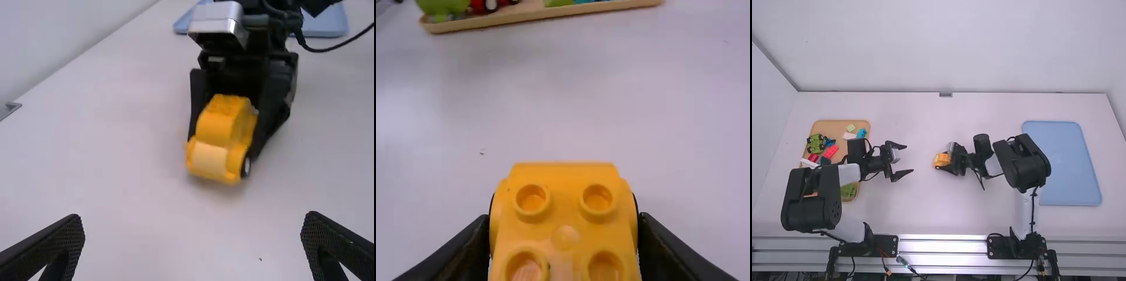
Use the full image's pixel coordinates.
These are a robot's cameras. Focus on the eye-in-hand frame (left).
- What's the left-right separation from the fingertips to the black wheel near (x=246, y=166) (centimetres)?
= right: 5.0
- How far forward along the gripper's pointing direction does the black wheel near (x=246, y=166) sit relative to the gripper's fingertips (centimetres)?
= 10.8
